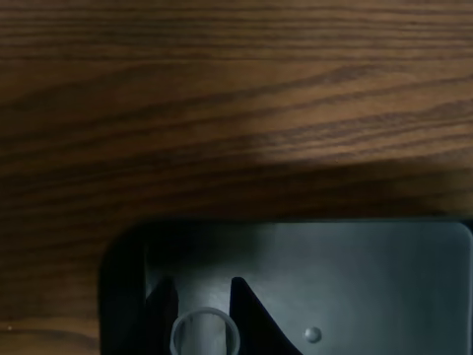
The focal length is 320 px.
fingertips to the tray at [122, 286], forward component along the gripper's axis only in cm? 4.0
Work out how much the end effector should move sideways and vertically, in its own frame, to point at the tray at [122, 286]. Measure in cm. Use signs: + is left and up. [4.1, -3.9]
